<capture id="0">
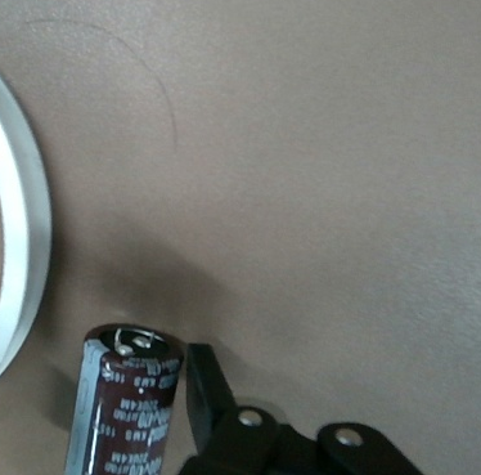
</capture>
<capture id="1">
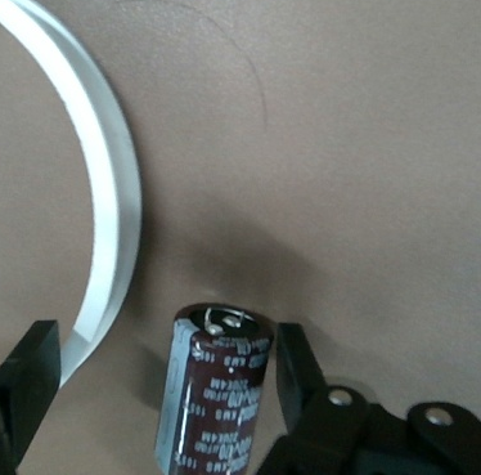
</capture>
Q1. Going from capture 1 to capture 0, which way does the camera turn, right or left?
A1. Right

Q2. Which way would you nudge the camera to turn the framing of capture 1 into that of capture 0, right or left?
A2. Right

